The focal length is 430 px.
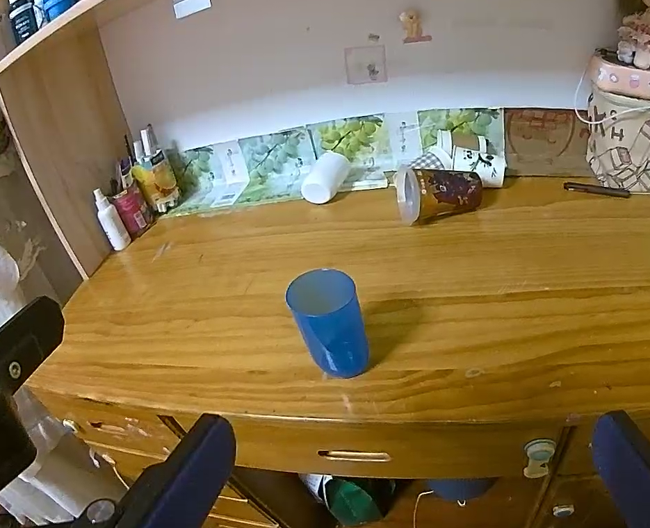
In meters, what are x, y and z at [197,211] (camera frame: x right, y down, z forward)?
(-0.267, -0.109, 0.866)

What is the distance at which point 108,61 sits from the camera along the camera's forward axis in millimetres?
796

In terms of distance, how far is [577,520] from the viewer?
0.54 meters

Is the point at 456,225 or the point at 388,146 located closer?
the point at 456,225

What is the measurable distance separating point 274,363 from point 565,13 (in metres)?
0.70

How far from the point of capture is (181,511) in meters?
0.08

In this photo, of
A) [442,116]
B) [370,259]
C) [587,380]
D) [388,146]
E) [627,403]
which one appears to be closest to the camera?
[627,403]

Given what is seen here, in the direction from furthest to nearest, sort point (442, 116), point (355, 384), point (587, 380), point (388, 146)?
1. point (388, 146)
2. point (442, 116)
3. point (355, 384)
4. point (587, 380)

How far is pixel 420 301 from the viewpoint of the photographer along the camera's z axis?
503 millimetres

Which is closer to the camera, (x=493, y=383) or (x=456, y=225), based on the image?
(x=493, y=383)

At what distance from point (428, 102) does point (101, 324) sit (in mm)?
678

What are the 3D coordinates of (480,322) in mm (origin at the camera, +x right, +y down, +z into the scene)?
(171, 65, 454)

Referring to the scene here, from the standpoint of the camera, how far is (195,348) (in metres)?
0.54

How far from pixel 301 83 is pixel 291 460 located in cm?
63.5

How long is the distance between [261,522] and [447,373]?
662 millimetres

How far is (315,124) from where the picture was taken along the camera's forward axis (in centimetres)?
80.4

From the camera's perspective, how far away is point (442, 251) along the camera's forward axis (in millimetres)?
568

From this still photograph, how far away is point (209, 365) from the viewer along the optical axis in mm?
508

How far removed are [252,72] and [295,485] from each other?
0.84 meters

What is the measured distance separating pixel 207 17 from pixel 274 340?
0.62m

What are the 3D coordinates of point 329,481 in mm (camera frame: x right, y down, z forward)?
(-6, 448, 818)

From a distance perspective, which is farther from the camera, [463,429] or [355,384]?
[355,384]

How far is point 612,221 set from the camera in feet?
1.75
